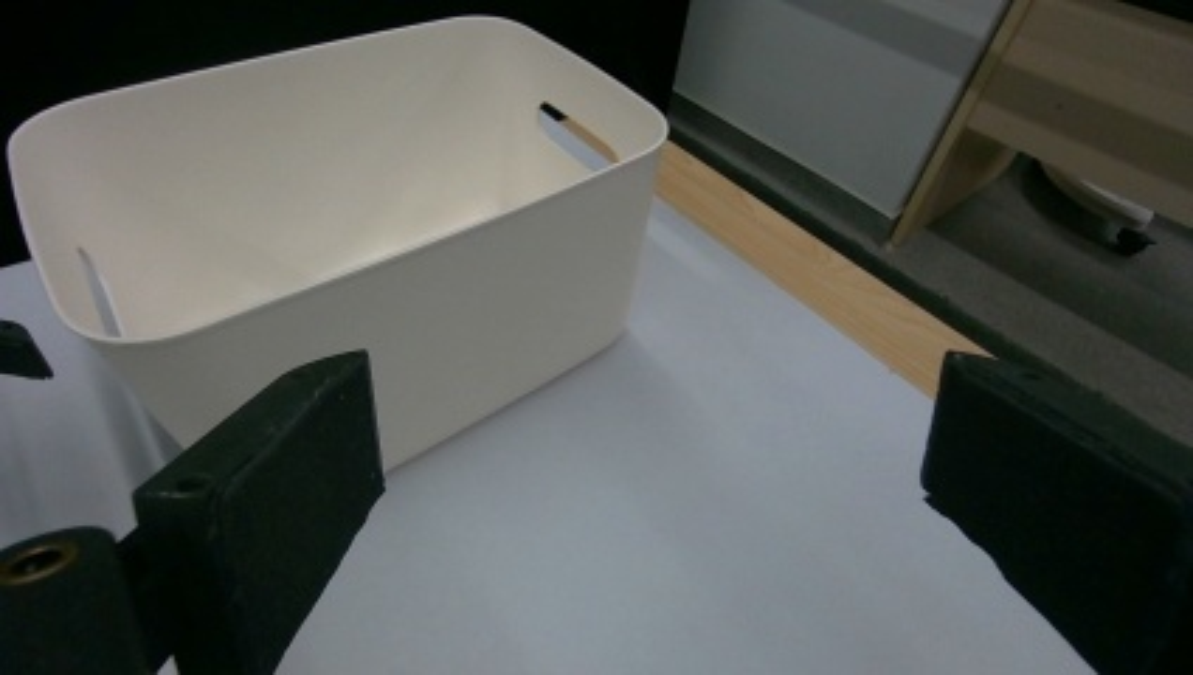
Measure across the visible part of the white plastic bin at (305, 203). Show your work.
Real size ~ 22.8 cm
Edges: (315, 46), (406, 458)
Size in pixels = sqrt((406 - 315)**2 + (458 - 46)**2) = 422 px
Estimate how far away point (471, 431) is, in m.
0.344
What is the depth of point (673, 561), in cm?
30.0
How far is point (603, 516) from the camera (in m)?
0.315
